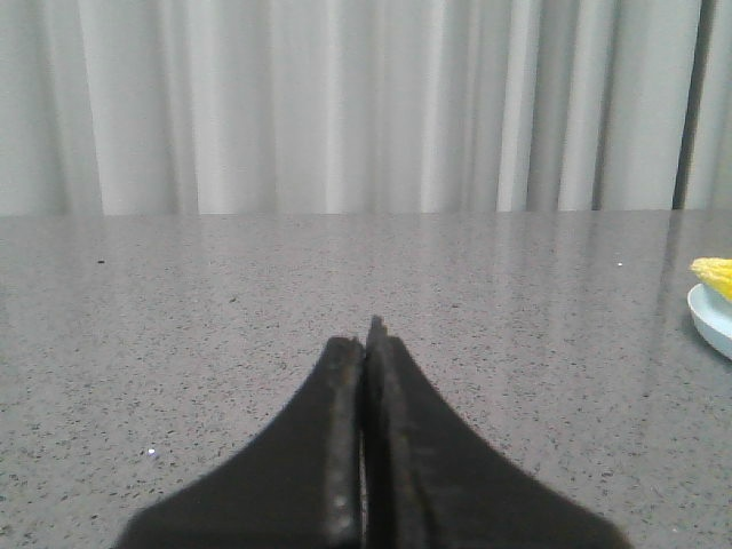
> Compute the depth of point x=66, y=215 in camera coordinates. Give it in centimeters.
About 77.6 cm.
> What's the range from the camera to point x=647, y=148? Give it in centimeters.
Somewhere near 77.4 cm.
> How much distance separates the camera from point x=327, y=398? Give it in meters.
Depth: 0.091 m.
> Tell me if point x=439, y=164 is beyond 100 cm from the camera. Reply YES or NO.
NO.
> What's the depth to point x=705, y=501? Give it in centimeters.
24.3 cm, roughly.
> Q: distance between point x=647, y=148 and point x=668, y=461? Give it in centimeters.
Close to 60.9 cm.
